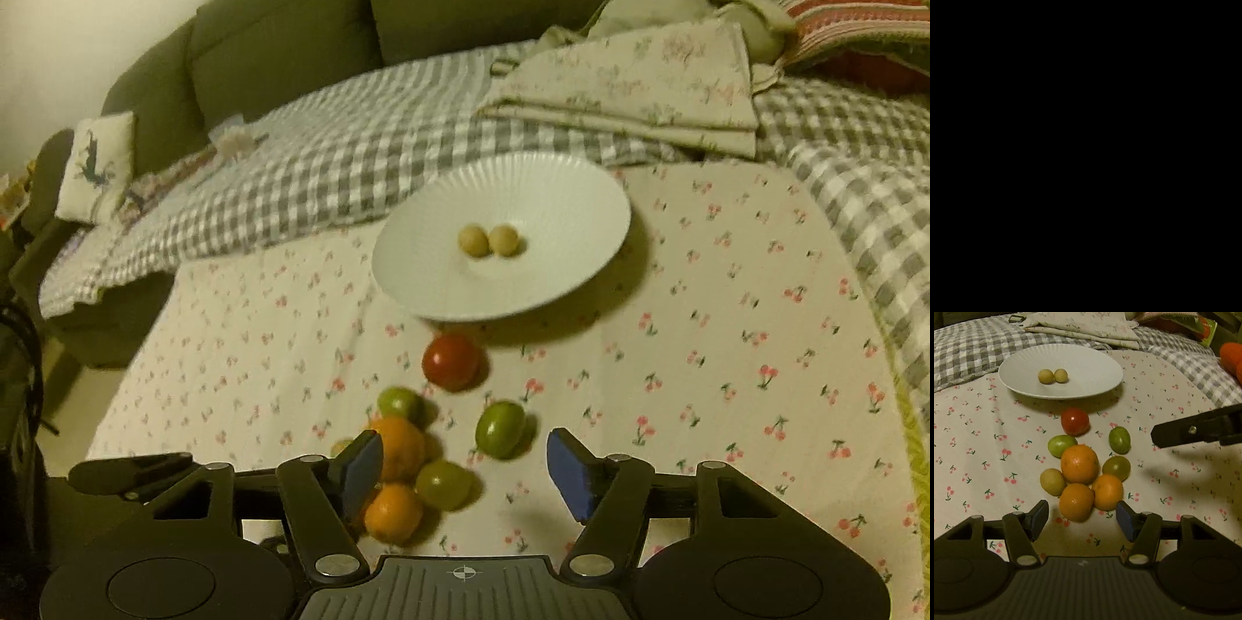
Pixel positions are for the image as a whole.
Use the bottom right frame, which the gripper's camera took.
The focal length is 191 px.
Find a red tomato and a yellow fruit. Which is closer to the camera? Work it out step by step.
Red tomato: at (1074, 420), depth ≈ 23.5 cm
Yellow fruit: at (1053, 481), depth ≈ 18.4 cm
Comparison: 18.4 < 23.5
Closer to the camera: yellow fruit
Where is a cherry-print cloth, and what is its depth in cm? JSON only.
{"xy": [944, 453], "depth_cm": 20.9}
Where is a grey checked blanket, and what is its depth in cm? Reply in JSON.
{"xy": [939, 354], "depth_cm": 27.2}
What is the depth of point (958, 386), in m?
0.295
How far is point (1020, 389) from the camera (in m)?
0.264
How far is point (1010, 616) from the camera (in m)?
0.034
